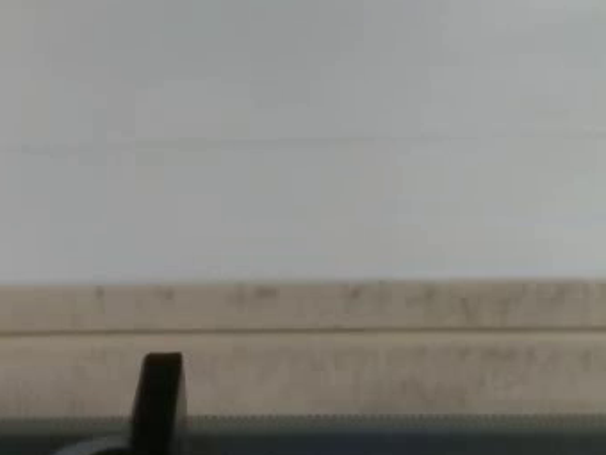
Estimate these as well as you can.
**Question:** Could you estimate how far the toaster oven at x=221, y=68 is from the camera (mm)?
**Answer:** 338

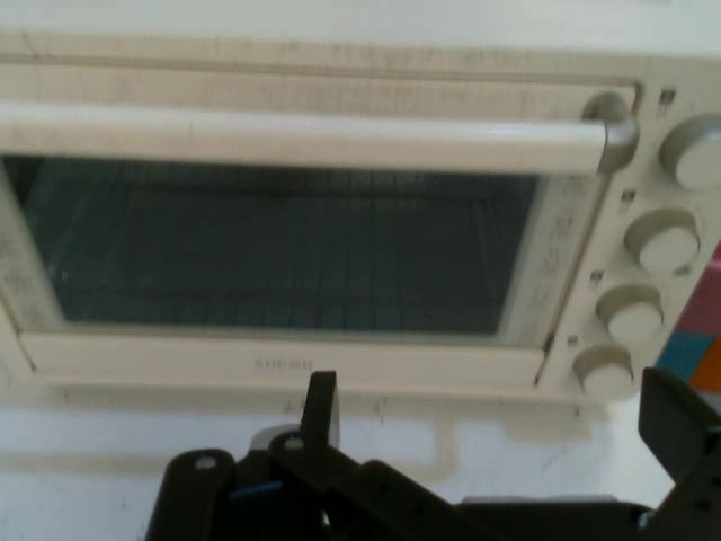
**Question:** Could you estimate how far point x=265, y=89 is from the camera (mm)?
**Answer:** 373

